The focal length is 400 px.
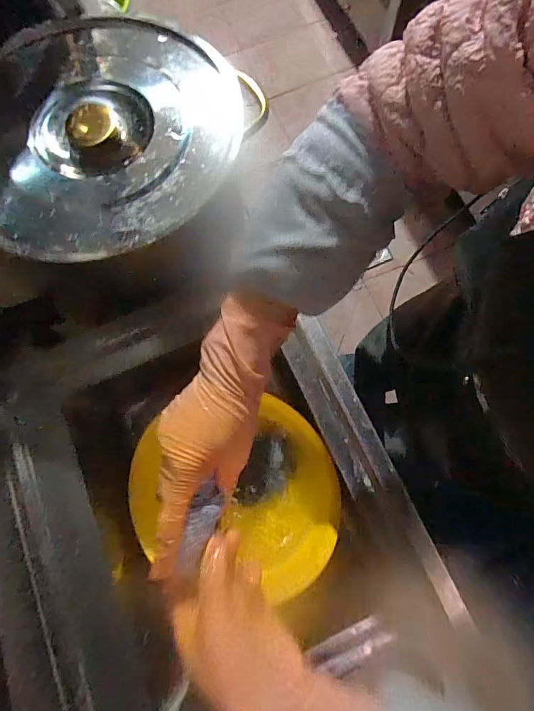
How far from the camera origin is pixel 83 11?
49.9 cm

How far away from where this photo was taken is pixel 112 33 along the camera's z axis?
0.497 meters

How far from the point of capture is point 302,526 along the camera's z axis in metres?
0.652

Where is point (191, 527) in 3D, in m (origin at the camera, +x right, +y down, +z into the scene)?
(-0.057, 0.129, 0.324)

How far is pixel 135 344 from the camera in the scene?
57.8cm

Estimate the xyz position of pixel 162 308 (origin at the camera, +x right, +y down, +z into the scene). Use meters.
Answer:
(-0.155, -0.074, 0.592)

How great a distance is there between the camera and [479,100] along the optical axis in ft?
0.634

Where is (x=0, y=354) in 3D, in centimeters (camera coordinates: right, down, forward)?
(-36.7, -0.5, 56.0)

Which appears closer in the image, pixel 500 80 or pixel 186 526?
pixel 500 80

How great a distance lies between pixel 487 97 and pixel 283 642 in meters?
0.382

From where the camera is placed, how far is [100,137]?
0.460 m

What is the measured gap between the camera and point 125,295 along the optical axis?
0.579m

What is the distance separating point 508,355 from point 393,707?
1.694 feet

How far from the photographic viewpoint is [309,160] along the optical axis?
0.882 feet

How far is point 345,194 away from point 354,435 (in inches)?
13.79

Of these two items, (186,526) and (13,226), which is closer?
(186,526)

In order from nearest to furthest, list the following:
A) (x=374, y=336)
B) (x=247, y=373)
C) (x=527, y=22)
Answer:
(x=527, y=22)
(x=247, y=373)
(x=374, y=336)

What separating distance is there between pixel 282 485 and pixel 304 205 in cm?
50.7

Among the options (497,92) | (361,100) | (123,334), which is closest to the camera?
(497,92)

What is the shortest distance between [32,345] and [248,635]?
1.558ft

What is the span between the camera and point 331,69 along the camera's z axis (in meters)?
1.788

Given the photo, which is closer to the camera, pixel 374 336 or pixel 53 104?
pixel 53 104
